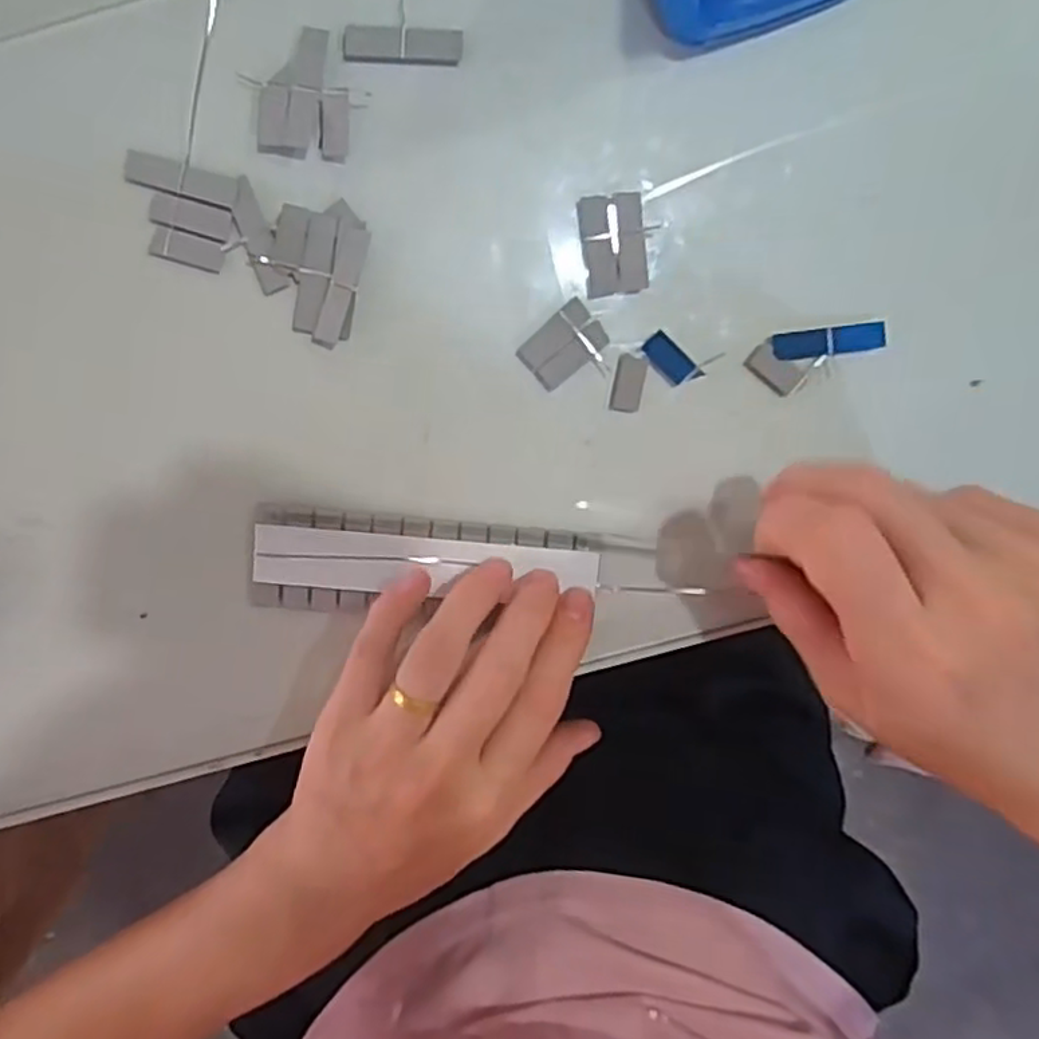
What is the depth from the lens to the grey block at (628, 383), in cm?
28.5
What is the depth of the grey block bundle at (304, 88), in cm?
26.8
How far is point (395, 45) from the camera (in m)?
0.27
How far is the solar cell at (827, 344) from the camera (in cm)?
28.2
